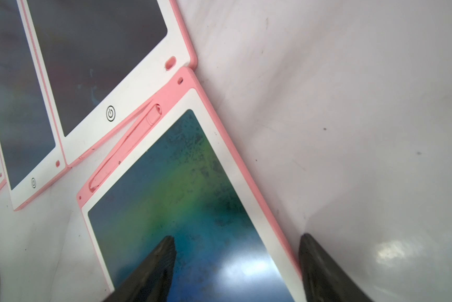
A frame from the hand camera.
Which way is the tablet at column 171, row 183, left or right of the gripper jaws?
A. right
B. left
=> B
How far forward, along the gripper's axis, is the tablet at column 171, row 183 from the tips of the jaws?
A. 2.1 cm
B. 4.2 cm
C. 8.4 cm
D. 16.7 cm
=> B
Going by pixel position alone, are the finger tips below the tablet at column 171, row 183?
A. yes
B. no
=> A
